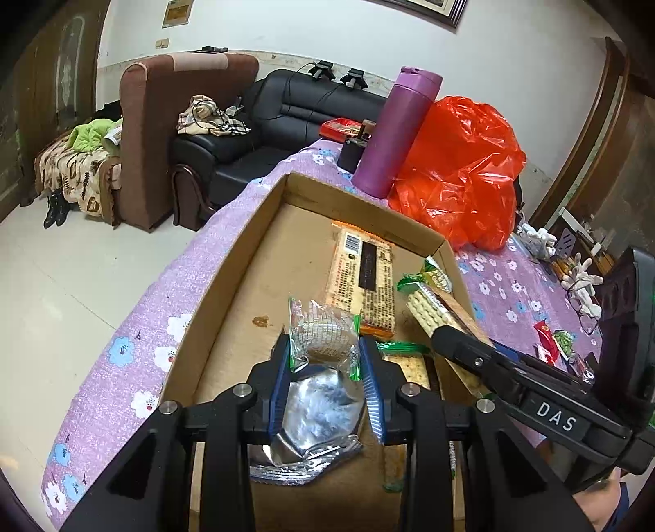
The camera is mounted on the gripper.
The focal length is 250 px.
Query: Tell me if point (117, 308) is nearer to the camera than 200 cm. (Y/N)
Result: Y.
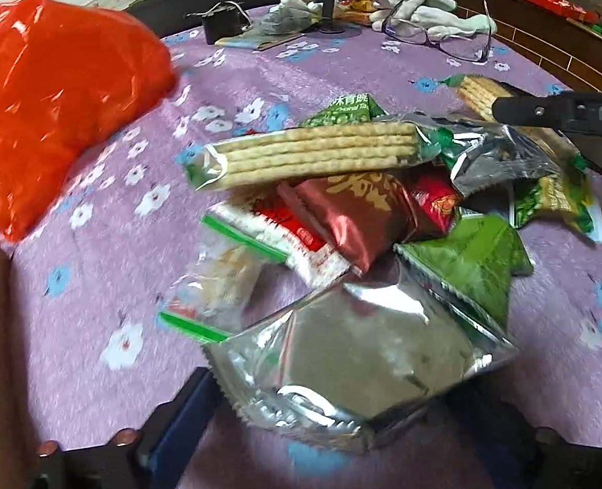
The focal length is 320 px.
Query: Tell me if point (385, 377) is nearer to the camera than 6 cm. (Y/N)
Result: N.
